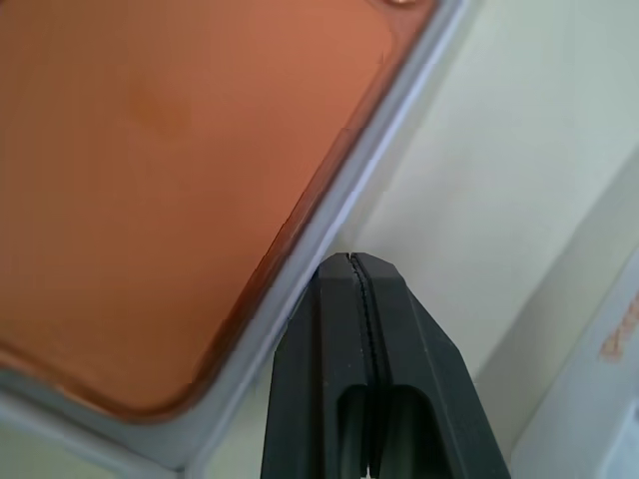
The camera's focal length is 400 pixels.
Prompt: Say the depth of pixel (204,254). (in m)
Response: about 0.080 m

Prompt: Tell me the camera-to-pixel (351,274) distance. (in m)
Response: about 0.076 m

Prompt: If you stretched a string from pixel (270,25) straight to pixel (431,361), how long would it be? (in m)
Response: about 0.076 m

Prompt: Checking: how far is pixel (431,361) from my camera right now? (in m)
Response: about 0.061 m

